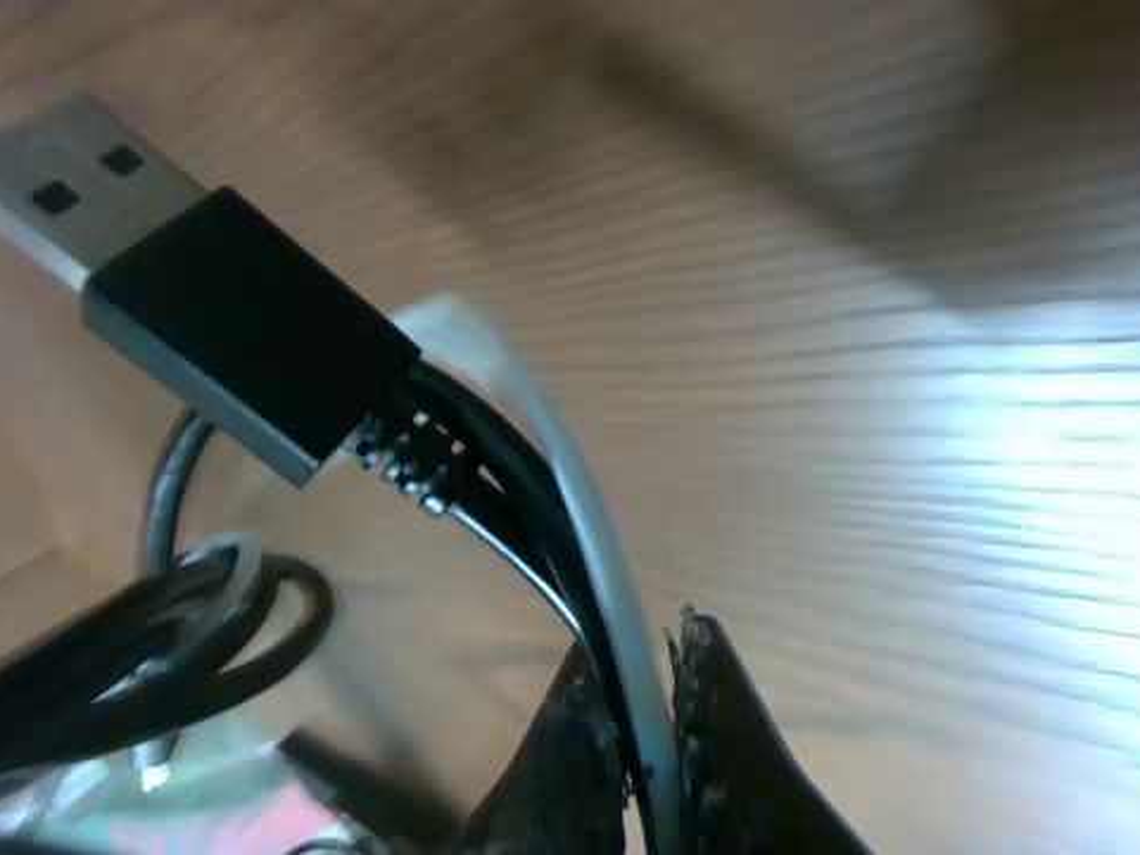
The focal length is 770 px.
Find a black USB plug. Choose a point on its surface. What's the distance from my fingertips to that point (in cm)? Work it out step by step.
Where the fingertips would meet: at (632, 707), depth ~ 9.5 cm
Black USB plug: at (217, 305), depth ~ 9.7 cm
Forward = object depth - fingertip depth = 9.7 - 9.5 = 0.2 cm
Right of the fingertips ~ -5.2 cm
Down from the fingertips ~ -5.0 cm
Distance = sqrt(forward**2 + right**2 + down**2) = sqrt(0.2**2 + (-5.2)**2 + (-5.0)**2) = 7.2 cm
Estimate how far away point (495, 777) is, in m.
0.354
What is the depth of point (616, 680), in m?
0.083
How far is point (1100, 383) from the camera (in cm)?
10.5
